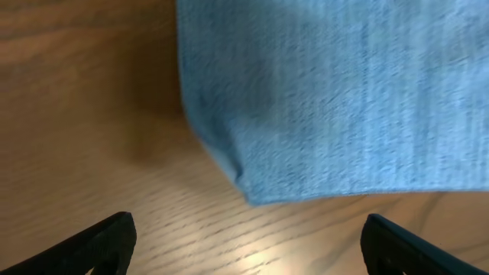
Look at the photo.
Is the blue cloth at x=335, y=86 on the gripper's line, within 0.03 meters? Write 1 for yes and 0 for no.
0
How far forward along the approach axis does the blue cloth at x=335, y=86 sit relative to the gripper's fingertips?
9.8 centimeters.
